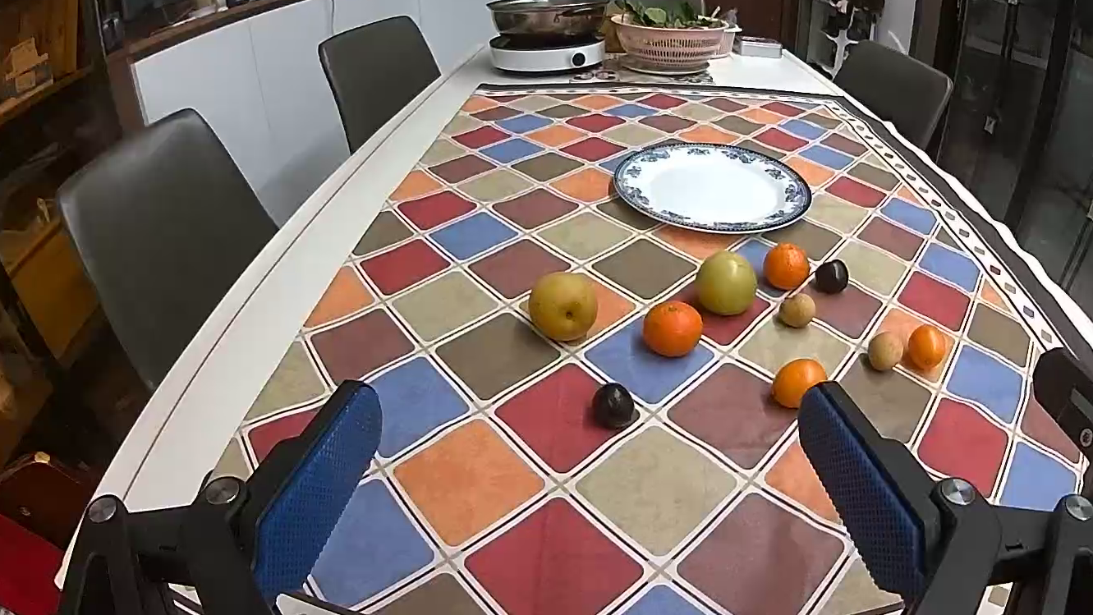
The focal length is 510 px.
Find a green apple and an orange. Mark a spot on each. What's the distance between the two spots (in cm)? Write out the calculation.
Green apple: at (561, 305), depth ≈ 33.6 cm
Orange: at (670, 330), depth ≈ 32.8 cm
Gap in the image plane ≈ 7.4 cm
Depth gap = 33.6 - 32.8 = 0.8 cm
Total distance = √(gap in the image plane² + depth gap²) = √(7.4² + 0.8²) = 7.4 cm
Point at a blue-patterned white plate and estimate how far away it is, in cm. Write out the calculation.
Position in the image: (688, 185)
Edges: (614, 179), (812, 196)
Apparent size = √((812 - 614)² + (196 - 179)²) = 199 px
Physical size ≈ 21.7 cm
Distance from the camera = focal length · physical size / apparent size = 510 · 21.7 / 199 = 55.6 cm
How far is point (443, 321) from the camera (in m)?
0.376
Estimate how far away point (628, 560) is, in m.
0.218
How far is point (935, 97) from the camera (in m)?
0.732
